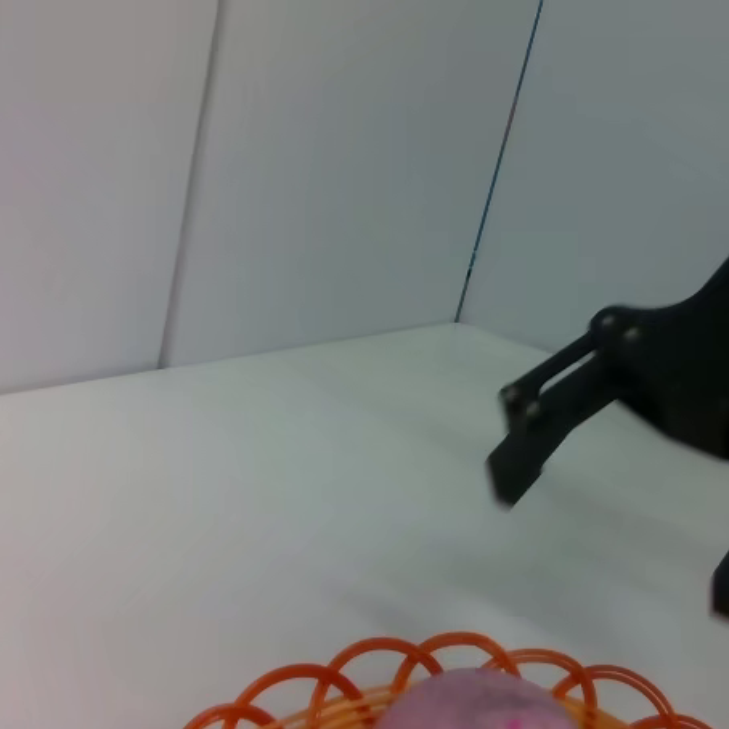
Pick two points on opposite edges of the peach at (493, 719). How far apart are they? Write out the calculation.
Physical span ≈ 5.3 cm
Endpoints: (379, 719), (574, 719)
Span in pixels = 574 - 379 = 195 px
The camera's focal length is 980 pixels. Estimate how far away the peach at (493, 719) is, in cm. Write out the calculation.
Depth = focal length * physical span / span in pixels = 980 * 5.3 / 195 = 26.6 cm
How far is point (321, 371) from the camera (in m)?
0.666
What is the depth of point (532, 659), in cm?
31.5
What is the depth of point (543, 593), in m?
0.438
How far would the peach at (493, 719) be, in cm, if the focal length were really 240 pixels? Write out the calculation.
Depth = focal length * physical span / span in pixels = 240 * 5.3 / 195 = 6.5 cm
